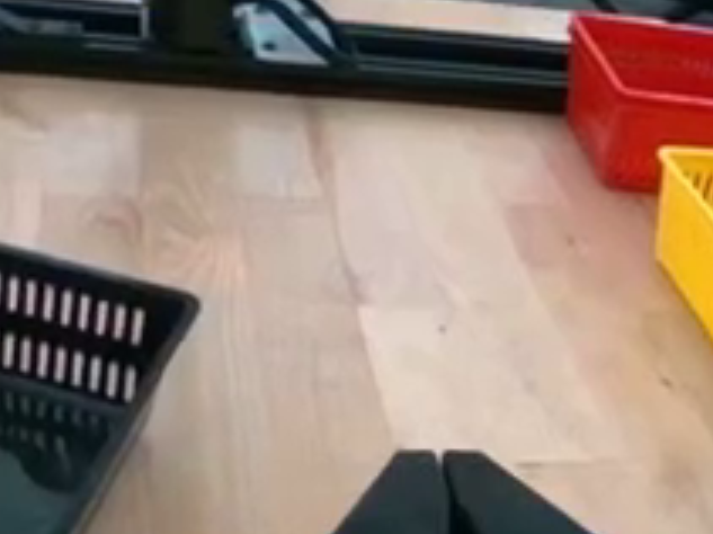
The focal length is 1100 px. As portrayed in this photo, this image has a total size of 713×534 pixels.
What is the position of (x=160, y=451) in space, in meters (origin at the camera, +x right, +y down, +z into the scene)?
(-0.070, 0.066, 0.389)

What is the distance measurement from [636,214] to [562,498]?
0.778 ft

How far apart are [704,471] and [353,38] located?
0.36m

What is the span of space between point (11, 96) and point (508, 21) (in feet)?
1.21

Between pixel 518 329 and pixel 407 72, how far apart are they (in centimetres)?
22.5

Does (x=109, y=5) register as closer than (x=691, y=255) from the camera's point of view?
No

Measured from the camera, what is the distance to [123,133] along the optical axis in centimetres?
57.7

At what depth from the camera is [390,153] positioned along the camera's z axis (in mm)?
610

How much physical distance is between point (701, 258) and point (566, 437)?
0.13m

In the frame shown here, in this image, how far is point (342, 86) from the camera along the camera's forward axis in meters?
0.65

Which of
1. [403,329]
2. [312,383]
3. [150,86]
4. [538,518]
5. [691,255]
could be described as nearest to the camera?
[538,518]

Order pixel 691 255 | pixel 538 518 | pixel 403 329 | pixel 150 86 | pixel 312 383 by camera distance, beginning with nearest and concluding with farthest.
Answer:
pixel 538 518 < pixel 312 383 < pixel 403 329 < pixel 691 255 < pixel 150 86

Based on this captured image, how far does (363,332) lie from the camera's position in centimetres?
46.9

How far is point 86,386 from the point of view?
39.5cm

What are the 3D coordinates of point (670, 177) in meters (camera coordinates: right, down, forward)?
(0.151, -0.043, 0.533)

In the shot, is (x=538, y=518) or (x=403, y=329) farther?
(x=403, y=329)

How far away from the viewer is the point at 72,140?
561 mm

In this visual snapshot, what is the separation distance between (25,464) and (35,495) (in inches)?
0.60

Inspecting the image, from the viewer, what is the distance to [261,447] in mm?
400

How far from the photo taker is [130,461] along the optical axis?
38.3cm

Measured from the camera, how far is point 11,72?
2.004 ft

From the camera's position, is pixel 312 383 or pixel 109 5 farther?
pixel 109 5

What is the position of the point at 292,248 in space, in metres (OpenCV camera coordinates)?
(-0.030, -0.008, 0.512)
